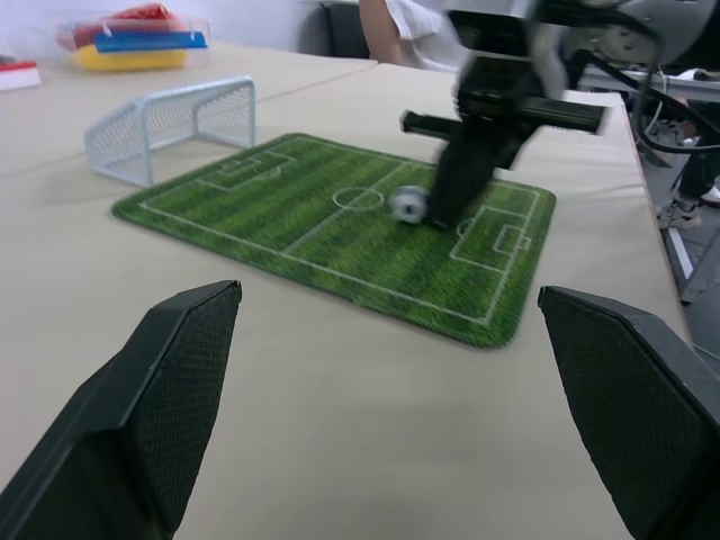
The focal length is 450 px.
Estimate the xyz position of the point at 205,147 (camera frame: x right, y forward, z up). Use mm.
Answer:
(-125, 359, 100)

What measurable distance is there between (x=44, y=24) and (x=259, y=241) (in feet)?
2.054

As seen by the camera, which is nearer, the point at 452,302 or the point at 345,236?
the point at 452,302

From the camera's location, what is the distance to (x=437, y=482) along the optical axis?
128mm

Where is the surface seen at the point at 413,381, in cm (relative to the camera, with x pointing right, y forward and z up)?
(2.0, 16.3, -4.1)

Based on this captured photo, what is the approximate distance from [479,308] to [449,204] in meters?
0.078

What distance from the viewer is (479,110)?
24.7 centimetres

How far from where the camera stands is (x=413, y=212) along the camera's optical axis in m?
0.261

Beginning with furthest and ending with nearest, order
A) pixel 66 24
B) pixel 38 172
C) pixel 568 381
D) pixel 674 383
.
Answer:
1. pixel 66 24
2. pixel 38 172
3. pixel 568 381
4. pixel 674 383

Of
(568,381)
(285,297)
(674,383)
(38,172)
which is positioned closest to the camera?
(674,383)

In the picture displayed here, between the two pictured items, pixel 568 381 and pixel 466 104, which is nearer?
pixel 568 381

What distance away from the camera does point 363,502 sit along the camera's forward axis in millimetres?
121

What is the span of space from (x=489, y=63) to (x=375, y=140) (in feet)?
0.578

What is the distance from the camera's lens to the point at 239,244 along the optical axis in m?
0.232

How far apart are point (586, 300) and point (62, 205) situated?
289mm

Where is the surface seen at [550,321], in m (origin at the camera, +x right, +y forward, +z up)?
(0.043, 0.100, -0.011)

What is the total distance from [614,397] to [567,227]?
228 millimetres

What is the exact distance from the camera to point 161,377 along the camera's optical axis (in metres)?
0.063

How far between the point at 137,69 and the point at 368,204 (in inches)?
20.87

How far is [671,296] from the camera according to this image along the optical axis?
22.3 cm

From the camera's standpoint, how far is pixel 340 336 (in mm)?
181

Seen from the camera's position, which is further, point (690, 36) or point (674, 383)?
point (690, 36)

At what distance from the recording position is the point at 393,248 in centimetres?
23.8
